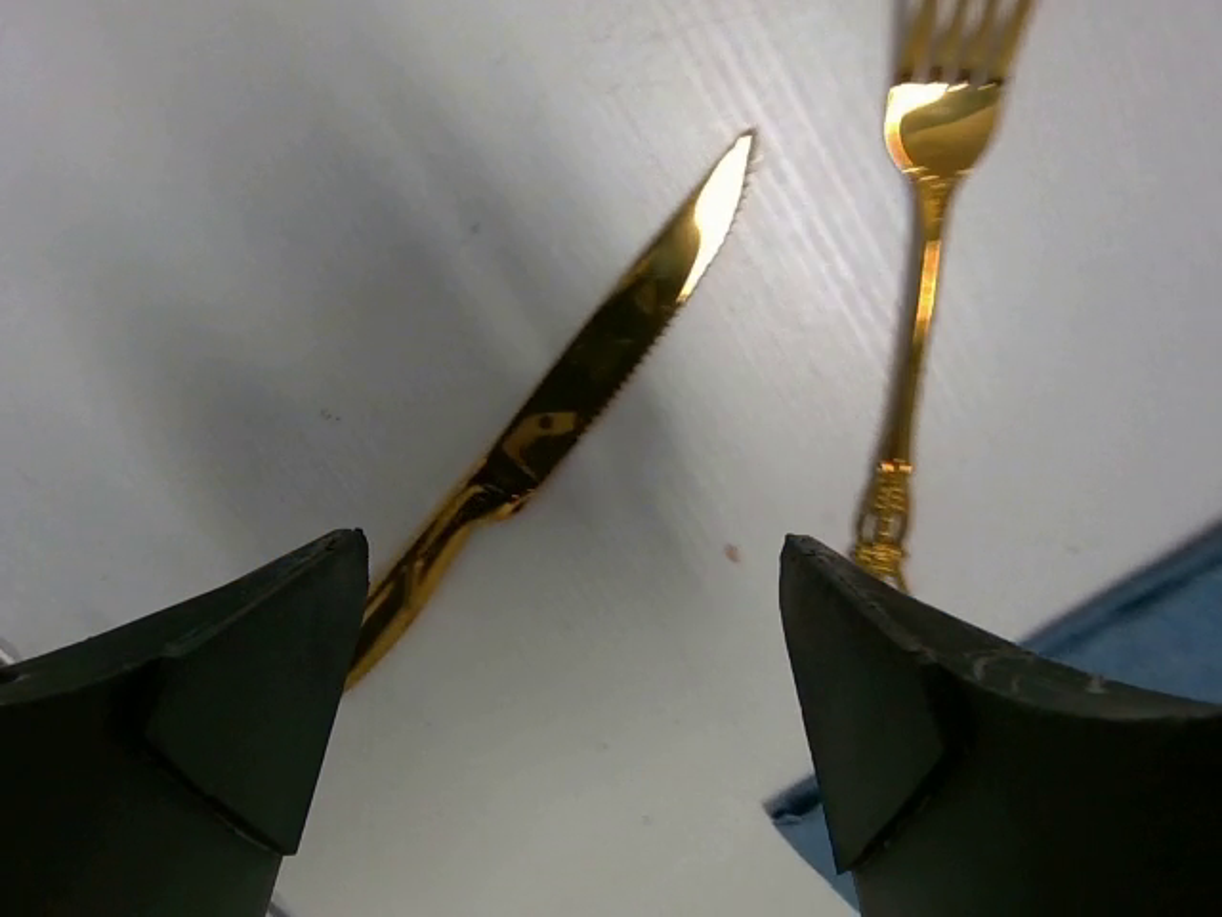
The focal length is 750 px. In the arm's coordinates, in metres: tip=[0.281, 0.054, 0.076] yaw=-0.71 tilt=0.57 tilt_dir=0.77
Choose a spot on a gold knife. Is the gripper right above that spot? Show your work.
Gold knife: at (579, 386)
Spot straight below the gripper: (566, 453)
Offset right in the image ~ 0.004 m
Offset up in the image ~ 0.020 m
Image right, in the arm's axes = (cos(yaw), sin(yaw)) = (cos(-0.71), sin(-0.71)) = (0.758, -0.652)
Image up, in the arm's axes = (-sin(yaw), cos(yaw)) = (0.652, 0.758)
Move = offset right * image right + offset up * image up = 0.004 * (0.758, -0.652) + 0.020 * (0.652, 0.758) = (0.016, 0.013) m
New position = tip + move = (0.281, 0.054) + (0.016, 0.013) = (0.297, 0.067) m
Distance to move = sqrt(0.016**2 + 0.013**2) = 0.021 m
Lined up (within 0.02 m)? 0.021 >= 0.02, so no
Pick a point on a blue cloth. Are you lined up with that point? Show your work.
Blue cloth: at (1152, 631)
Spot straight below the gripper: (566, 453)
Offset right in the image ~ 0.179 m
Offset up in the image ~ -0.057 m
Image right, in the arm's axes = (cos(yaw), sin(yaw)) = (cos(-0.71), sin(-0.71)) = (0.758, -0.652)
Image up, in the arm's axes = (-sin(yaw), cos(yaw)) = (0.652, 0.758)
Move = offset right * image right + offset up * image up = 0.179 * (0.758, -0.652) + (-0.057) * (0.652, 0.758) = (0.099, -0.160) m
New position = tip + move = (0.281, 0.054) + (0.099, -0.160) = (0.380, -0.106) m
Distance to move = sqrt(0.099**2 + (-0.160)**2) = 0.188 m
Lined up (within 0.02 m)? 0.188 >= 0.02, so no
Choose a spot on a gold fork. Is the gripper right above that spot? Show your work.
Gold fork: at (944, 100)
Spot straight below the gripper: (566, 453)
Offset right in the image ~ 0.092 m
Offset up in the image ~ 0.090 m
Image right, in the arm's axes = (cos(yaw), sin(yaw)) = (cos(-0.71), sin(-0.71)) = (0.758, -0.652)
Image up, in the arm's axes = (-sin(yaw), cos(yaw)) = (0.652, 0.758)
Move = offset right * image right + offset up * image up = 0.092 * (0.758, -0.652) + 0.090 * (0.652, 0.758) = (0.128, 0.008) m
New position = tip + move = (0.281, 0.054) + (0.128, 0.008) = (0.409, 0.062) m
Distance to move = sqrt(0.128**2 + 0.008**2) = 0.128 m
Lined up (within 0.02 m)? 0.128 >= 0.02, so no
